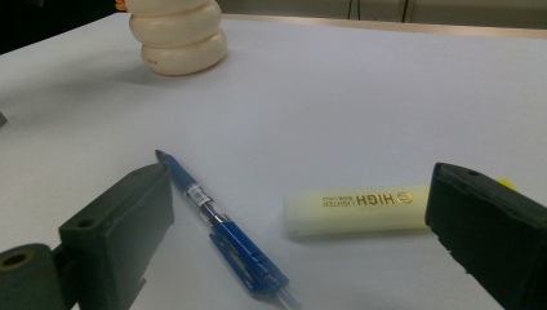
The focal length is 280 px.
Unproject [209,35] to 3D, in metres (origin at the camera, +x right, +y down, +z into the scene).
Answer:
(-0.071, -0.132, 0.311)

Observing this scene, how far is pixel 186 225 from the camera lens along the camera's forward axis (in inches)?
6.38

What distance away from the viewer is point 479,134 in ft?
0.643

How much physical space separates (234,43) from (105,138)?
219mm

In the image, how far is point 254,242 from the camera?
0.150 m

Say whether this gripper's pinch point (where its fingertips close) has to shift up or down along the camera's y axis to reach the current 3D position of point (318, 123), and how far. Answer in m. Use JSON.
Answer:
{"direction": "up", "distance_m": 0.031}

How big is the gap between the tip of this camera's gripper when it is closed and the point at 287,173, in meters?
0.074

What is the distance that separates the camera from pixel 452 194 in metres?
0.080

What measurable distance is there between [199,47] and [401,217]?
0.267 metres

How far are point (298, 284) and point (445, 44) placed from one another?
31.4 centimetres

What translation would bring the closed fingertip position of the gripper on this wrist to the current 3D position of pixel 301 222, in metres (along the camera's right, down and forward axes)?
(0.006, 0.028, 0.032)

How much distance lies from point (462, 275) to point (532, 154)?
10.9 centimetres

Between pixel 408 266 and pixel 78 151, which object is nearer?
pixel 408 266

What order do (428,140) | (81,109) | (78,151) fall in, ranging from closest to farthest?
(428,140) < (78,151) < (81,109)

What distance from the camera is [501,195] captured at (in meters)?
0.069

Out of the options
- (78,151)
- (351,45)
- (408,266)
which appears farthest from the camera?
(351,45)

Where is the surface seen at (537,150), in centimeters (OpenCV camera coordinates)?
(17.0, -0.3, 17.9)

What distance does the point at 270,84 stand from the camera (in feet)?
0.929

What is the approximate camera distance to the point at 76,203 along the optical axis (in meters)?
0.184

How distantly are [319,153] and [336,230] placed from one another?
68mm

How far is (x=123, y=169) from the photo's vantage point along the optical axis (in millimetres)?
206

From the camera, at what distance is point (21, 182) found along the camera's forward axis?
0.677ft

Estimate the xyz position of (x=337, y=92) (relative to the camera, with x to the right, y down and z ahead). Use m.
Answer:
(0.059, -0.057, 0.259)

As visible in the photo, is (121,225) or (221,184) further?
(221,184)

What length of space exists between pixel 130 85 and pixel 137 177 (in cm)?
27.8

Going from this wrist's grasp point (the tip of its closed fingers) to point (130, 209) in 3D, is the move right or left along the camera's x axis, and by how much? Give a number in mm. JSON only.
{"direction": "left", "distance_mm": 42}

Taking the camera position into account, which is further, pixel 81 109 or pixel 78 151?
pixel 81 109
